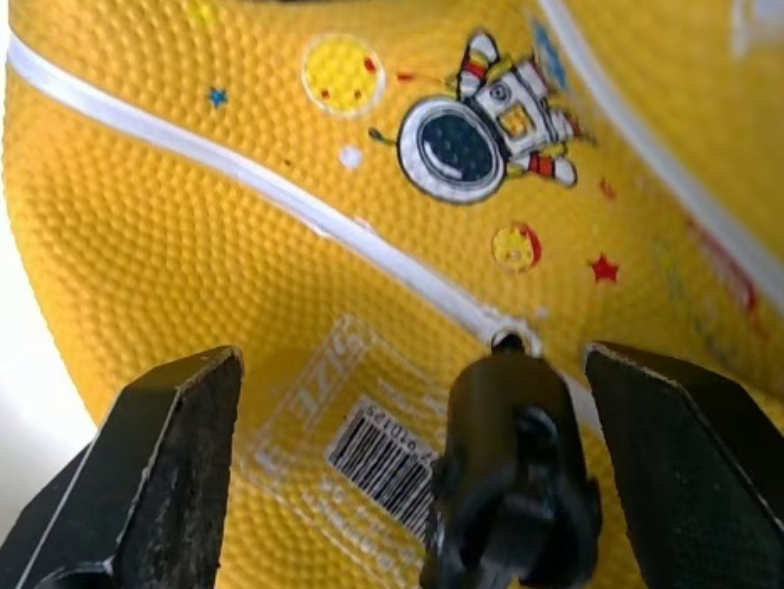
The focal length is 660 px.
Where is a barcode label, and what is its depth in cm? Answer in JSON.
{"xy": [374, 451], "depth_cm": 11.3}
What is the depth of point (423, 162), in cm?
10.6
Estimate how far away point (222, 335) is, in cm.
11.5
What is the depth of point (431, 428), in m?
0.111
